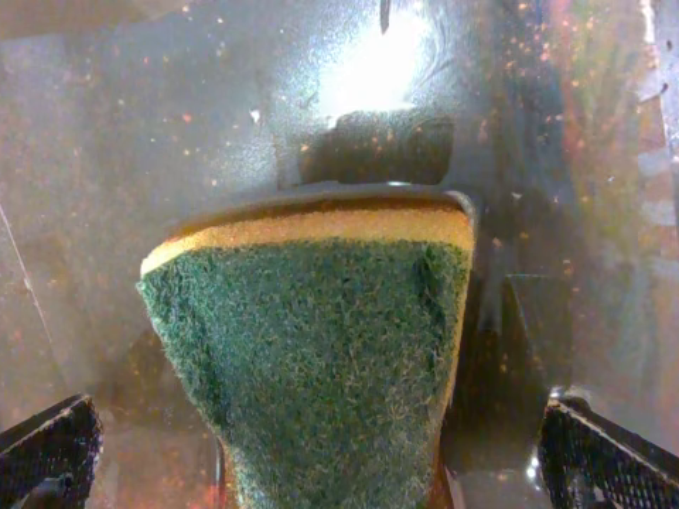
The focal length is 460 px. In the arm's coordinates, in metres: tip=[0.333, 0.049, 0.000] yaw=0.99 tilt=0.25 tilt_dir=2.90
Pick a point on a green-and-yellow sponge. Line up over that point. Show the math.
Green-and-yellow sponge: at (309, 340)
Where the gripper would land: (316, 421)
Error right in the image ≈ 0.000 m
Error up in the image ≈ 0.024 m
Image right, in the arm's axes = (cos(yaw), sin(yaw)) = (cos(0.99), sin(0.99)) = (0.549, 0.836)
Image up, in the arm's axes = (-sin(yaw), cos(yaw)) = (-0.836, 0.549)
Move = error right × image right + error up × image up = 0.000 × (0.549, 0.836) + 0.024 × (-0.836, 0.549) = (-0.020, 0.013) m
Goal = tip + move = (0.333, 0.049) + (-0.020, 0.013) = (0.313, 0.062) m
Distance to move = √((-0.020)² + 0.013²) = 0.024 m
Lined up before the move (within 0.02 m)? 0.024 ≥ 0.02, so no
